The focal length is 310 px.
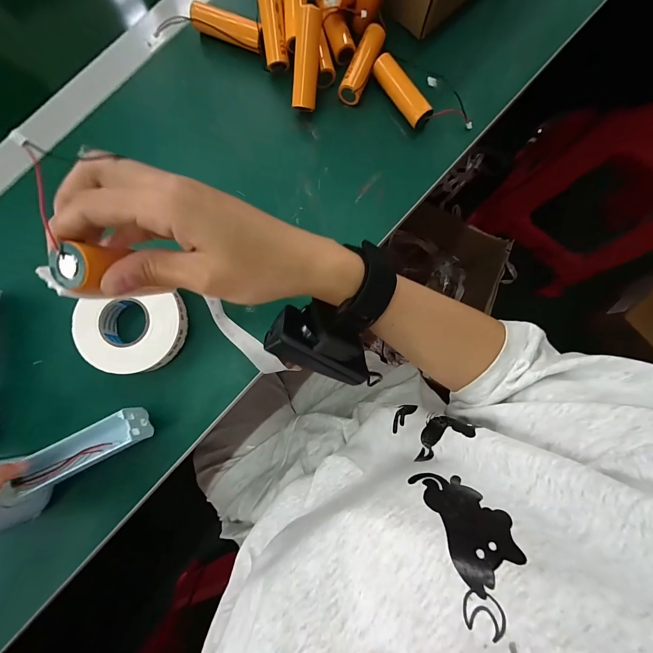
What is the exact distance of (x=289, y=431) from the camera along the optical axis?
1.327ft

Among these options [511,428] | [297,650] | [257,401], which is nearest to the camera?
[297,650]

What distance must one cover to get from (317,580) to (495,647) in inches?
3.80

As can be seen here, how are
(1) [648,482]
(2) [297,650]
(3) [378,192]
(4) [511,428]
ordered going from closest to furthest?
(1) [648,482] < (2) [297,650] < (4) [511,428] < (3) [378,192]

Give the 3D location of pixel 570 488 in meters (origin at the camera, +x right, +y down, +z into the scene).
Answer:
(0.119, 0.079, 0.150)

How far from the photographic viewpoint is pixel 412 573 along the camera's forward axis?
0.16m

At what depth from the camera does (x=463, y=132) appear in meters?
0.31

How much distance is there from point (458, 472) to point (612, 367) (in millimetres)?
120

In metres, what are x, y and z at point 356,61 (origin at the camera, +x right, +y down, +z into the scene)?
(0.028, -0.252, 0.293)

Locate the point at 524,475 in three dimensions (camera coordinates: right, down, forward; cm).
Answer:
(11.0, 8.3, 17.2)

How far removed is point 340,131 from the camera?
307mm

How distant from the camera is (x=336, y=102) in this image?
310 millimetres

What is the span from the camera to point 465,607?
0.463ft

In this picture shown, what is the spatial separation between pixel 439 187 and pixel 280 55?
0.91m

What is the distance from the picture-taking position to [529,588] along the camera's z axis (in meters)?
0.12

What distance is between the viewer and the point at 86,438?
25.9cm

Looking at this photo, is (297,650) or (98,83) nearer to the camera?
(297,650)

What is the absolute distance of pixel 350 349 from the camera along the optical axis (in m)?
0.20

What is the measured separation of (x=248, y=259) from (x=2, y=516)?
272 mm

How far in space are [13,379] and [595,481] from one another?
435mm

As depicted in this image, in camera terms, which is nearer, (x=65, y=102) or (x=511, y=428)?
(x=511, y=428)

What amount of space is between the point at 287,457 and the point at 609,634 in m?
0.33

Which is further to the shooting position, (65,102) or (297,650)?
(65,102)
